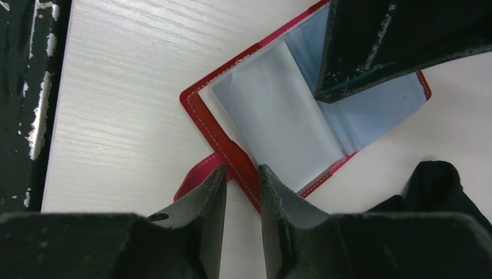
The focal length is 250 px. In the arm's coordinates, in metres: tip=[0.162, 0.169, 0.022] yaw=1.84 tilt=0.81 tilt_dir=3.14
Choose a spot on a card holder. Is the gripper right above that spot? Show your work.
Card holder: pixel (292, 133)
Where the gripper would land: (237, 164)
Gap right in the image ≈ 0.034 m
Gap up in the image ≈ 0.020 m
Image right, in the arm's axes = (cos(yaw), sin(yaw)) = (cos(1.84), sin(1.84)) = (-0.266, 0.964)
Image up, in the arm's axes = (-sin(yaw), cos(yaw)) = (-0.964, -0.266)
Move = gap right × image right + gap up × image up = 0.034 × (-0.266, 0.964) + 0.020 × (-0.964, -0.266) = (-0.028, 0.027) m
Target = tip + move = (0.162, 0.169) + (-0.028, 0.027) = (0.134, 0.196) m
Length of the move = √((-0.028)² + 0.027²) = 0.039 m
Lined up (within 0.02 m)? 0.039 ≥ 0.02, so no
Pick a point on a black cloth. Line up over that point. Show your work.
Black cloth: pixel (436, 195)
Where the gripper would land: (237, 164)
Gap right in the image ≈ 0.154 m
Gap up in the image ≈ -0.029 m
Image right, in the arm's axes = (cos(yaw), sin(yaw)) = (cos(1.84), sin(1.84)) = (-0.266, 0.964)
Image up, in the arm's axes = (-sin(yaw), cos(yaw)) = (-0.964, -0.266)
Move = gap right × image right + gap up × image up = 0.154 × (-0.266, 0.964) + (-0.029) × (-0.964, -0.266) = (-0.013, 0.156) m
Target = tip + move = (0.162, 0.169) + (-0.013, 0.156) = (0.149, 0.325) m
Length of the move = √((-0.013)² + 0.156²) = 0.157 m
Lined up to begin with (within 0.02 m)? 0.157 ≥ 0.02, so no
